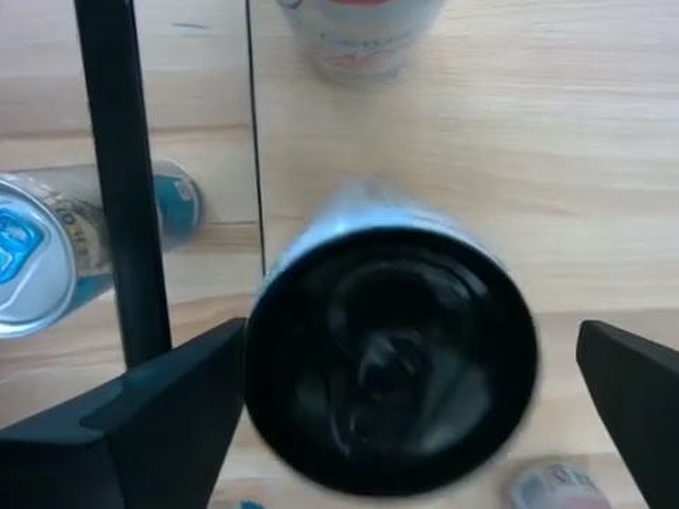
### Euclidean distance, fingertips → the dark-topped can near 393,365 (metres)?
0.017 metres

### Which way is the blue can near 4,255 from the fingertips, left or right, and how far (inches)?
Left by 4.9 inches

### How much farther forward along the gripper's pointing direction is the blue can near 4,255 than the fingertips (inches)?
1.4 inches

